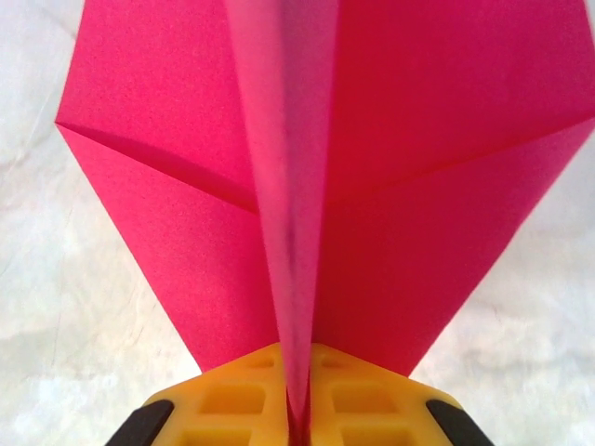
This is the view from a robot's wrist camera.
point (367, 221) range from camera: 8 cm
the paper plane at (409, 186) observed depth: 8 cm
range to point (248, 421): 6 cm
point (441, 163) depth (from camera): 8 cm
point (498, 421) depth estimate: 11 cm
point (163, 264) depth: 9 cm
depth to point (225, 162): 8 cm
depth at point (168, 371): 13 cm
